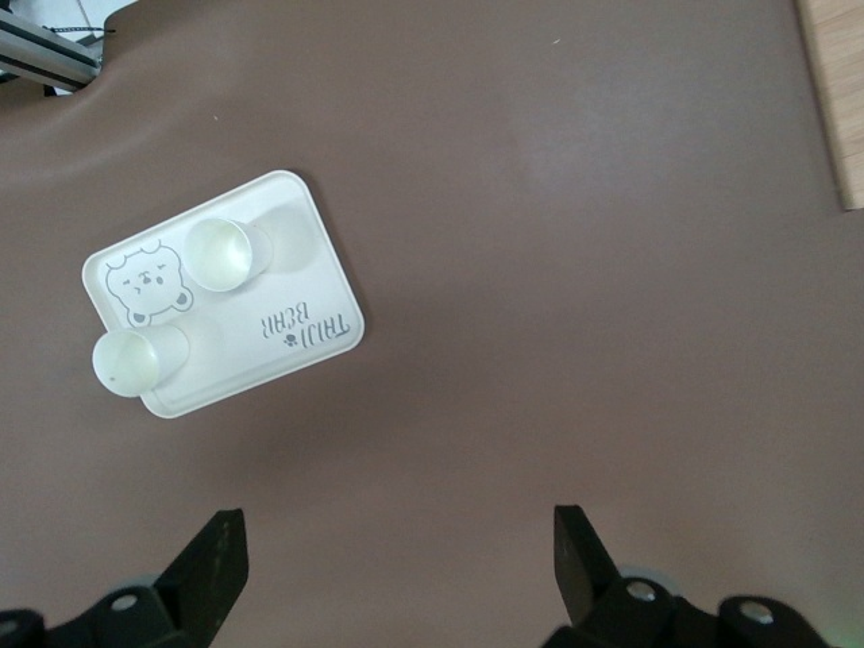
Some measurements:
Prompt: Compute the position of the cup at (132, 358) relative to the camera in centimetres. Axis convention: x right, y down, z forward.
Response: [-33.1, 3.5, 56.9]

